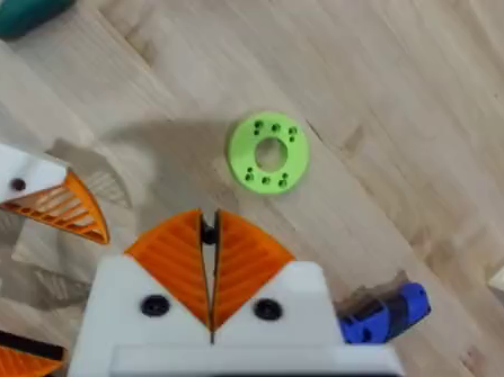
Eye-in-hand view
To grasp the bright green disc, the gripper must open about 8.8 cm.
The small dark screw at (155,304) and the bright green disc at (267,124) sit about 32.7 cm from each other.
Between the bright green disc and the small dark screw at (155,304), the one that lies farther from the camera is the bright green disc.
